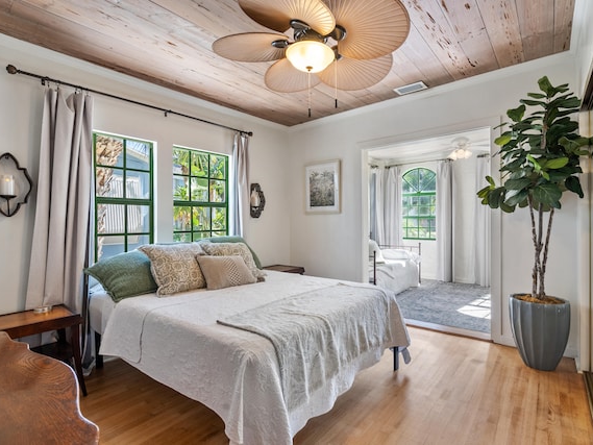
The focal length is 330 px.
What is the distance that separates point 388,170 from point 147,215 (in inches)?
200

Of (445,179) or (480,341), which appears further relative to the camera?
(445,179)

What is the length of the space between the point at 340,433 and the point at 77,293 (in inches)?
88.3

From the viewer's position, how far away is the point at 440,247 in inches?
244

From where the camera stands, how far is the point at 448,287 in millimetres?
5635

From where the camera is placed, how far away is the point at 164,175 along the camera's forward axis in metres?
3.45

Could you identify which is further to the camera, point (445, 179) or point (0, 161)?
point (445, 179)

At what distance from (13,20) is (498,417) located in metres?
4.05

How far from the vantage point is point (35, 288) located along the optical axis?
2.53 meters

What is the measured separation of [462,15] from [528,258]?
2.13m

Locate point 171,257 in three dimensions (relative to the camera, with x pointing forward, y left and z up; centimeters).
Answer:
(274, 103, -29)

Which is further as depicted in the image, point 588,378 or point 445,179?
point 445,179

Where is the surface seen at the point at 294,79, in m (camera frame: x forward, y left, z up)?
(2.19, 0.01, 0.96)

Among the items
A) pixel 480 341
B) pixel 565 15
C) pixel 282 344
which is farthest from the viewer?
pixel 480 341

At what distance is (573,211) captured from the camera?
2694 millimetres

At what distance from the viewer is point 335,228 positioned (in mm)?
4331

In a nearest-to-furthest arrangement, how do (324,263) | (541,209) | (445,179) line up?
(541,209), (324,263), (445,179)

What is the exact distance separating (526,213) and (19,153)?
4240 millimetres

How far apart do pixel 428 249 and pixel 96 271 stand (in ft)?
18.9

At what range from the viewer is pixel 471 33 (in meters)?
2.39

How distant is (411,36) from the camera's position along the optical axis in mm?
2426

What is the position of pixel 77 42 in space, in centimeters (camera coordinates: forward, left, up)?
(252, 165, 136)

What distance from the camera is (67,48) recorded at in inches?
103
